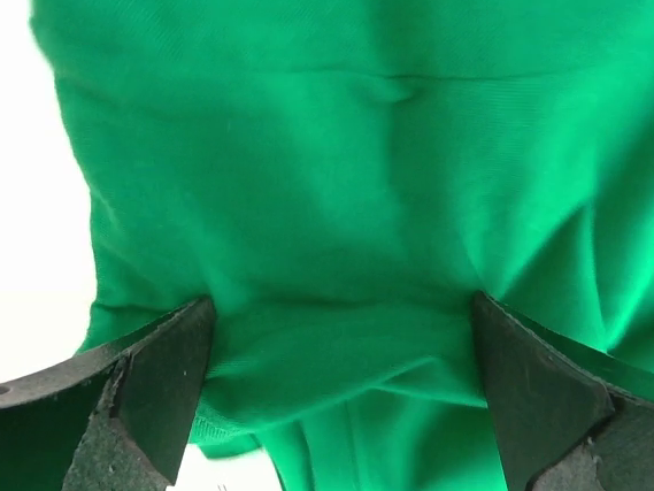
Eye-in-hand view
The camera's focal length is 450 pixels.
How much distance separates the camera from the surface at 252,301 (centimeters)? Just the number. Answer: 14.2
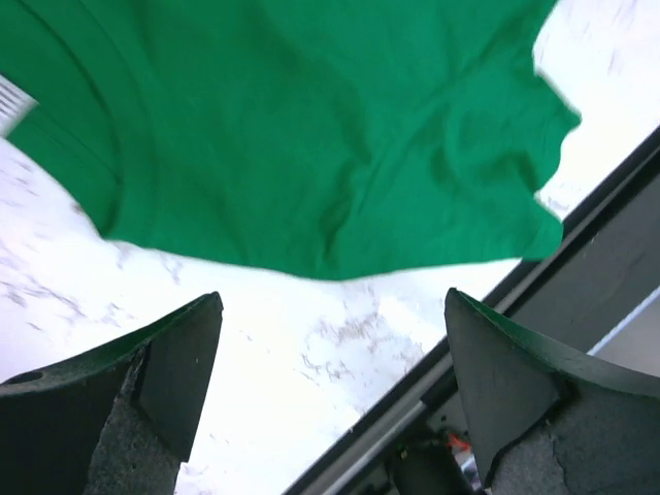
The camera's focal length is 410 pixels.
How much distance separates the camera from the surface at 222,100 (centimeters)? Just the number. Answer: 22.4
